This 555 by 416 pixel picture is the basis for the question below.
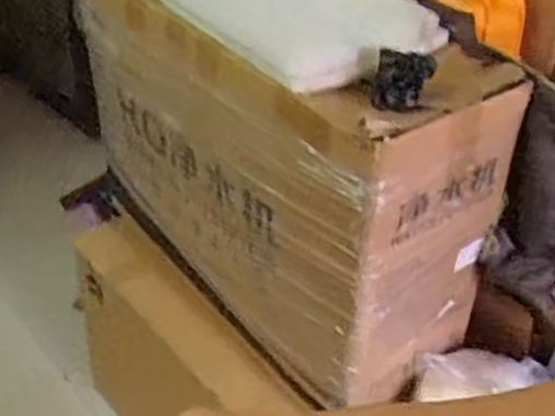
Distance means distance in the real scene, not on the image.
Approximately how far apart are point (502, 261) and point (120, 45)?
0.67 m

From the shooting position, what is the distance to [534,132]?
3.104 ft

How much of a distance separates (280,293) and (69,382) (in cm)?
90.7

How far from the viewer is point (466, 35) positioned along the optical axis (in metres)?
0.96

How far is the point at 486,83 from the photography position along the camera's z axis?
35.00 inches

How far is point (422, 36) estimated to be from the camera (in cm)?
99.1

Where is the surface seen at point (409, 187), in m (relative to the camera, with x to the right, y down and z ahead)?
(0.150, -0.024, 0.869)

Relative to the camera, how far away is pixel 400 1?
3.260ft

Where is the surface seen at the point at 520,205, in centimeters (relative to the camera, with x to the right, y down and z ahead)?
(32.6, -0.3, 101.4)

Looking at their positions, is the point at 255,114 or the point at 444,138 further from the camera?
the point at 255,114

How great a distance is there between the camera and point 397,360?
110.0cm

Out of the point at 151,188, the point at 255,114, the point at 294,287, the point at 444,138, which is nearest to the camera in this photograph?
the point at 444,138

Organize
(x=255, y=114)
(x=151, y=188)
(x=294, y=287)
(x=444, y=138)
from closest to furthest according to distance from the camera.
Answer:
(x=444, y=138)
(x=255, y=114)
(x=294, y=287)
(x=151, y=188)

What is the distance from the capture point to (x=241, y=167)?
1026 millimetres

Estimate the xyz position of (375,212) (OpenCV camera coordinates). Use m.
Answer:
(0.111, 0.005, 0.869)

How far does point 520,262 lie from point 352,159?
0.36 m

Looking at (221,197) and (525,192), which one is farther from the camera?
(221,197)

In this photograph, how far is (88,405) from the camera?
178.6 centimetres

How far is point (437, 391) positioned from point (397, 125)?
476 millimetres

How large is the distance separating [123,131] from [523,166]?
27.12 inches

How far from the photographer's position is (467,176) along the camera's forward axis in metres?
0.94

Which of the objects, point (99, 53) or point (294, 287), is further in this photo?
point (99, 53)

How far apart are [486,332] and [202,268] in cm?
46.9
